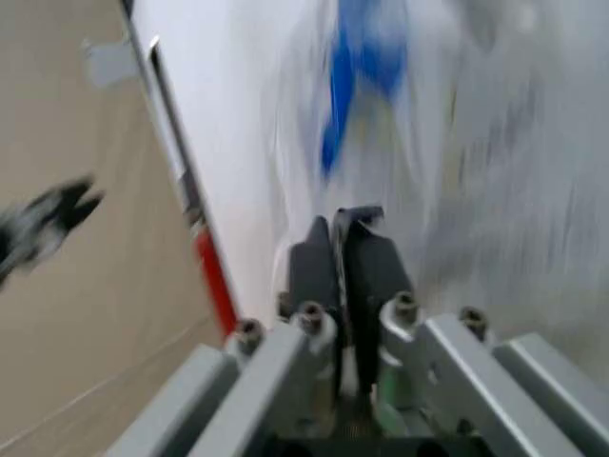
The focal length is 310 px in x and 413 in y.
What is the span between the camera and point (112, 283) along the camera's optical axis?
197.1 cm

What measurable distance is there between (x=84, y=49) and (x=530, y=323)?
2.488 metres

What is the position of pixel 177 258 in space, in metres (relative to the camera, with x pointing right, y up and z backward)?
(-0.891, -0.162, -2.214)

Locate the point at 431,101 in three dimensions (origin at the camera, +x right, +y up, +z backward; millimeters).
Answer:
(148, 108, -347)

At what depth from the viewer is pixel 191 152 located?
0.978 m

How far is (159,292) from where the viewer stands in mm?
2128

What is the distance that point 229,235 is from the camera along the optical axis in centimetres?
90.8

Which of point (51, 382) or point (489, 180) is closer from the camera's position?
point (489, 180)

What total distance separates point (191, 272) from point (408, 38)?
7.078ft

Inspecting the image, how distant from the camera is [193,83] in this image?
2.797 ft

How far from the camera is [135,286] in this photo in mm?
2047

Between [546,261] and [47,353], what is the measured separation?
7.505ft

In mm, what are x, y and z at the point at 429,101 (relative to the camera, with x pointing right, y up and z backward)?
(146, 108, -348)

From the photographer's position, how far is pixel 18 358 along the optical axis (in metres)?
1.673

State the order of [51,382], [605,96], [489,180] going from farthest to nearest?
[51,382] > [489,180] > [605,96]

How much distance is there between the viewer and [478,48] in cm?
30.6

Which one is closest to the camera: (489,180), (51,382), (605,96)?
(605,96)

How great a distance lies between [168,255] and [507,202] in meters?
2.201

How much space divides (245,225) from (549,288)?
649 mm

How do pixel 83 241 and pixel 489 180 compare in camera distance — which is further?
pixel 83 241

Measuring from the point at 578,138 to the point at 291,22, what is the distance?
0.416 metres

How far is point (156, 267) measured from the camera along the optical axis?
2132 mm
